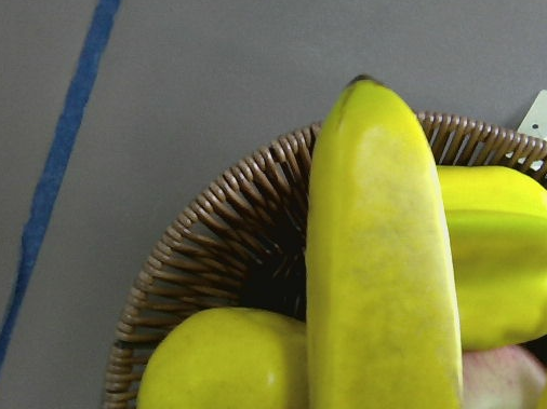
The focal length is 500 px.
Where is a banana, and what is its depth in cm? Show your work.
Location: (382, 310)
Edges: (307, 274), (452, 272)
Apparent size = sqrt((452 - 307)^2 + (274 - 272)^2) = 145 px
Physical size: about 3.7 cm
Distance = focal length * physical size / apparent size = 500 * 3.7 / 145 = 12.8 cm
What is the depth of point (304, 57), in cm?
23.5
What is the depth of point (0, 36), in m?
0.226
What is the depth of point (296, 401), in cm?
15.1
